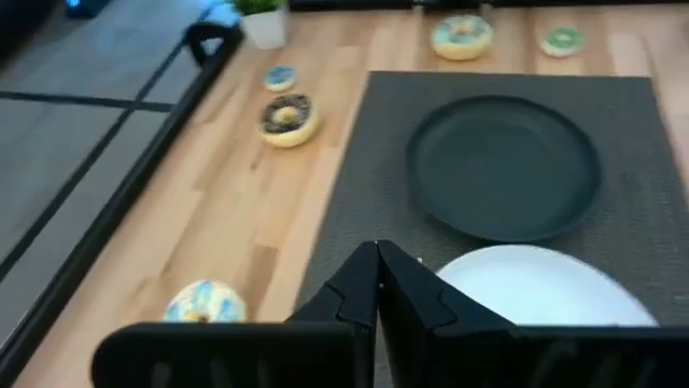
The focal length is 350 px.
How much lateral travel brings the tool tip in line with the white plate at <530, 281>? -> Right by 15.3 centimetres.
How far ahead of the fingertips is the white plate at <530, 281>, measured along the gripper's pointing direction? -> 16.9 centimetres.
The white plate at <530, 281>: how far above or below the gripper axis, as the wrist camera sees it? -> Down by 12.1 centimetres.
